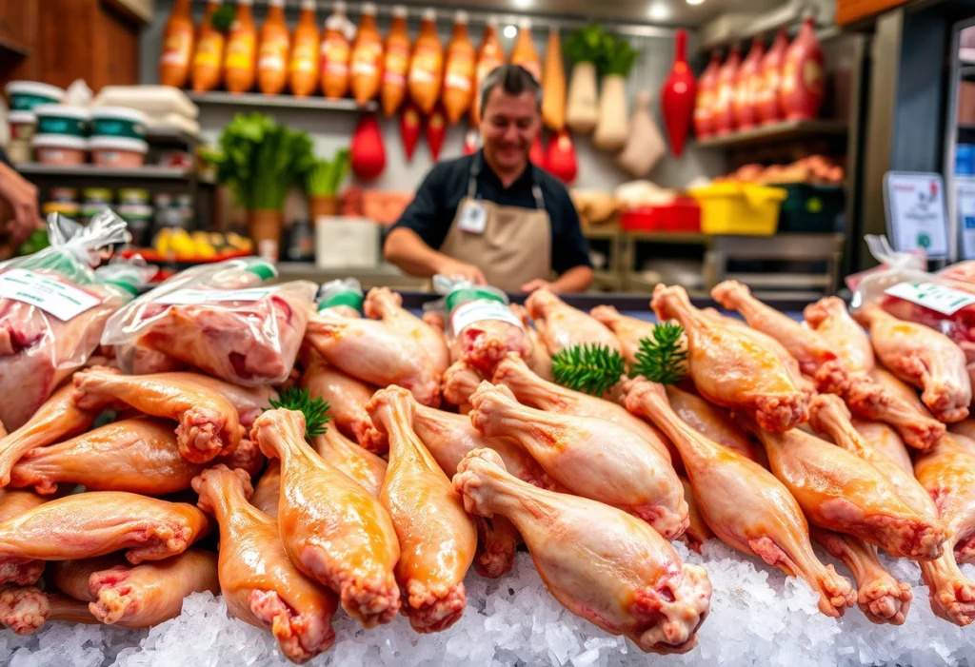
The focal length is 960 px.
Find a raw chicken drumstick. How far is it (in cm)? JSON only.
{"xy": [596, 558], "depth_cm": 55.2}
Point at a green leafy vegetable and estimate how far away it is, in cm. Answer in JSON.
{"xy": [587, 368], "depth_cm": 67.6}
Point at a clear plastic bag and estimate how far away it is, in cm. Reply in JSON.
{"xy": [214, 323], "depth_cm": 64.0}
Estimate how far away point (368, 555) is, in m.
0.536
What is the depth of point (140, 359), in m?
0.661
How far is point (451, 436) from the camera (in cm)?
62.6
